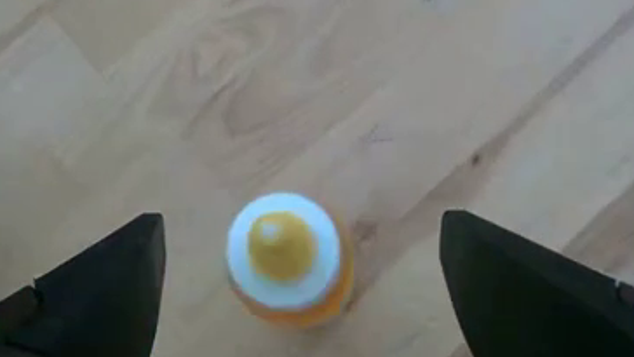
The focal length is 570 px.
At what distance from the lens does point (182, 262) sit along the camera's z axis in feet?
0.81

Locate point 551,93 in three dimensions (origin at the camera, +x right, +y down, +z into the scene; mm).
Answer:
(97, -36, 247)

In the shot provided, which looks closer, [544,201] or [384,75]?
[544,201]

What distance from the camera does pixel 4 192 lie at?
26.3 centimetres

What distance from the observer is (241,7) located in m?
0.28

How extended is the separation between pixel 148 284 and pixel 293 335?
0.487ft

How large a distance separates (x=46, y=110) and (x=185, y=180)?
8.8cm

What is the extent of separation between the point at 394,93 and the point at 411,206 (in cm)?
5.1

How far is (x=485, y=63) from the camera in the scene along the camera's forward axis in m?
0.25

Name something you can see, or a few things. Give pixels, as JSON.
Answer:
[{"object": "orange bottle", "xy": [284, 262]}]

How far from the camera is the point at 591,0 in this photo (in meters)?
0.26

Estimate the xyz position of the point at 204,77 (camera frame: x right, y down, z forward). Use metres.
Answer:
(-0.055, -0.049, 0.267)

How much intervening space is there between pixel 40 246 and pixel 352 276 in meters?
0.14

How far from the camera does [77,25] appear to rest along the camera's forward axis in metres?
0.28

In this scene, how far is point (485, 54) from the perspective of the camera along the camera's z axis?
255 mm

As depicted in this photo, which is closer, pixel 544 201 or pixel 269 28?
pixel 544 201

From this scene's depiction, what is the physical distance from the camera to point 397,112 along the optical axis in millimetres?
253
